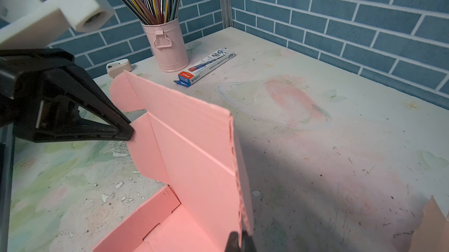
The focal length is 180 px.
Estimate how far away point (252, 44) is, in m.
0.610
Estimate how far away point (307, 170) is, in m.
0.287
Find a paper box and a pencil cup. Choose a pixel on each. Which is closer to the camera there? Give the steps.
Paper box: pixel (161, 250), depth ~ 22.0 cm
Pencil cup: pixel (164, 36), depth ~ 45.4 cm
Depths: 22.0 < 45.4
Closer: paper box
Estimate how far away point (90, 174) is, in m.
0.308
